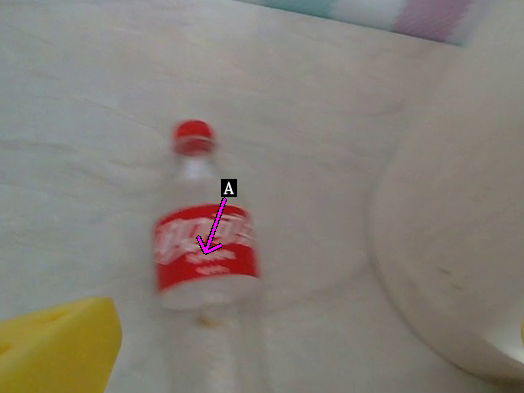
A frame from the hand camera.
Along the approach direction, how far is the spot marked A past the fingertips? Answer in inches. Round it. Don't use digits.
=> Five inches.
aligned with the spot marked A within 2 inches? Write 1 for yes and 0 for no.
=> 0
